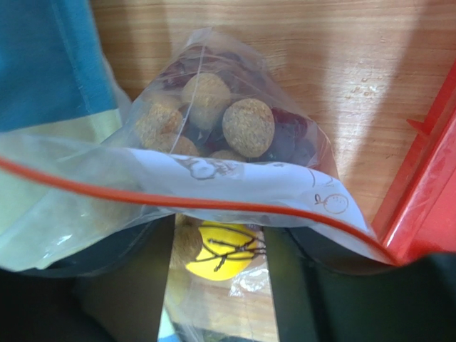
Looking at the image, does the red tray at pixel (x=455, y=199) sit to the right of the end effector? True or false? true
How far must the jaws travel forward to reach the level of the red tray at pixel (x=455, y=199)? approx. 4.4cm
